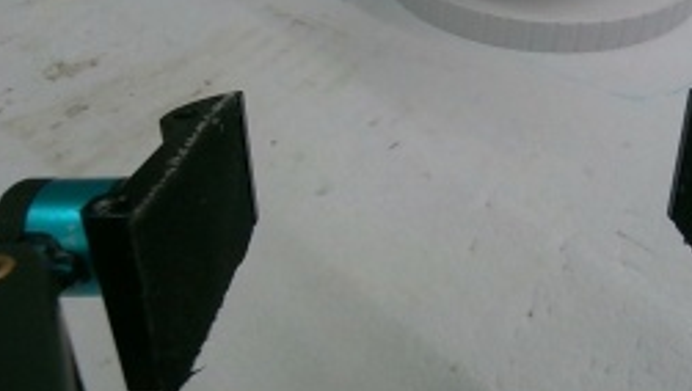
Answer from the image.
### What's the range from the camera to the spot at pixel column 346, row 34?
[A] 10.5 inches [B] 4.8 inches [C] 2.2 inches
A

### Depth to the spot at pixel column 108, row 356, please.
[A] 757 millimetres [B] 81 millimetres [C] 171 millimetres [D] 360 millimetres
C

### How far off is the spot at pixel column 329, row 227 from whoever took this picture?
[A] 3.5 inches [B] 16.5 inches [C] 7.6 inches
C

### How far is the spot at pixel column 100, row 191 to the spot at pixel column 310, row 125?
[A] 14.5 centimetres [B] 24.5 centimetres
A

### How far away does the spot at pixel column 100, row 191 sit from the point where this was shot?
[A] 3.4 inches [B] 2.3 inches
A

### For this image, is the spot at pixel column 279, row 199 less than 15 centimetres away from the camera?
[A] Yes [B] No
B

